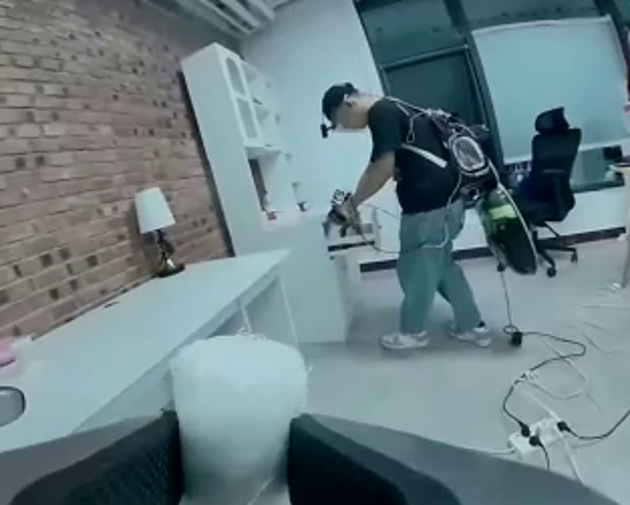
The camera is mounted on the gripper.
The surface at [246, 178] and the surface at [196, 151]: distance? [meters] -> 0.38 metres
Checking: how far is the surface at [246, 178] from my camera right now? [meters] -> 1.80 metres
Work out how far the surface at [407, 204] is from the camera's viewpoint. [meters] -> 1.45 metres
